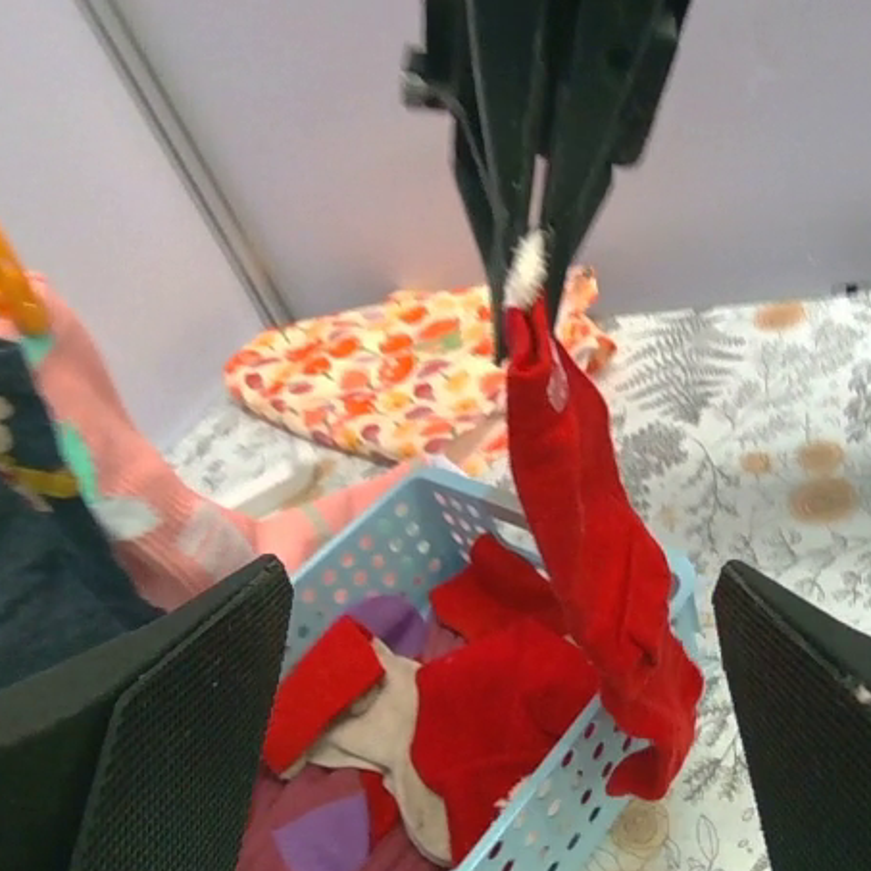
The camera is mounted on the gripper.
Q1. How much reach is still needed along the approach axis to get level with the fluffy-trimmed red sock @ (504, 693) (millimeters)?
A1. The forward offset of the fluffy-trimmed red sock @ (504, 693) from the gripper's fingertips along the approach axis is 95 mm.

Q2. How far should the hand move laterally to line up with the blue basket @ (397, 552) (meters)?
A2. For the fingers to line up with the blue basket @ (397, 552), the hand should shift 0.071 m left.

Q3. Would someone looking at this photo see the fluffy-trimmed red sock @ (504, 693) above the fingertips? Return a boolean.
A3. False.

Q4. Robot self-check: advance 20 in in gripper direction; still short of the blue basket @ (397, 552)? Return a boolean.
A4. false

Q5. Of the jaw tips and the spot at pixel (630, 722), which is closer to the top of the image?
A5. The jaw tips are closer to the top edge than the spot at pixel (630, 722).

